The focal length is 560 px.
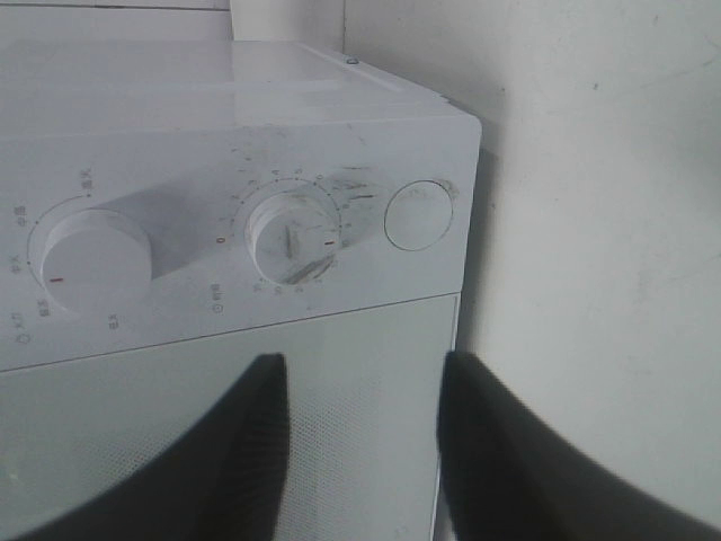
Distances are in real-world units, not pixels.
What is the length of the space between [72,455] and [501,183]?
232 millimetres

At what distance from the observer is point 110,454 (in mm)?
256

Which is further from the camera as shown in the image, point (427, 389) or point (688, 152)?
point (427, 389)

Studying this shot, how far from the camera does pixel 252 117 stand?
231mm

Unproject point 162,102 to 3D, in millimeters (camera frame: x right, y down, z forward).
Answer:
(-86, -64, 247)

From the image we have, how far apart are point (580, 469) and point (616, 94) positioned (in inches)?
6.51

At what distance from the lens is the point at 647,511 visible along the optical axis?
6.5 cm

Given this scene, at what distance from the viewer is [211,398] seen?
26.4 cm

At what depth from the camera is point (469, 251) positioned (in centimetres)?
31.1

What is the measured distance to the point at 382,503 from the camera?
33.3 cm

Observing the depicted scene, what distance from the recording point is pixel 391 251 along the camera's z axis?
0.265 metres

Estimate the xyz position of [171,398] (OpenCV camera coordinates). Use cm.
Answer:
(-8.5, 6.8, 25.6)

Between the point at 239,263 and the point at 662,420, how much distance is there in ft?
0.564

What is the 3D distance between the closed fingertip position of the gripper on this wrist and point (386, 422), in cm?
20.1

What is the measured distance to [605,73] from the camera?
0.679 feet

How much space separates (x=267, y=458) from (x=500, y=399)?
0.136 feet

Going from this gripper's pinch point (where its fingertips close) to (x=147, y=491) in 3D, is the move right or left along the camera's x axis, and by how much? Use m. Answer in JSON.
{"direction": "left", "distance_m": 0.026}

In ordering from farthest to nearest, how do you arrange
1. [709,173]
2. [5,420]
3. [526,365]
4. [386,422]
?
[386,422] > [526,365] > [5,420] > [709,173]

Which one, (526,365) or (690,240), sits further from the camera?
(526,365)

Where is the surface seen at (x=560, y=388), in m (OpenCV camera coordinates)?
(0.089, 0.062, 0.251)

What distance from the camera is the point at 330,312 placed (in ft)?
0.878

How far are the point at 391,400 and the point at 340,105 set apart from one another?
0.157m

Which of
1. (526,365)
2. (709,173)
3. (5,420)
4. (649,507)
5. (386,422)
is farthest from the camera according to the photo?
(386,422)

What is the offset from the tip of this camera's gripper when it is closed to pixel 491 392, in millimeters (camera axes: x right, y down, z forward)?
(23, -6, -23)

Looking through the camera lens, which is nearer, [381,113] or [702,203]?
[702,203]

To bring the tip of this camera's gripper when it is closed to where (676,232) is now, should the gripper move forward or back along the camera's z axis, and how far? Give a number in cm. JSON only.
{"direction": "forward", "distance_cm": 6.5}

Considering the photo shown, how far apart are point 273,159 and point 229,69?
13.5 cm
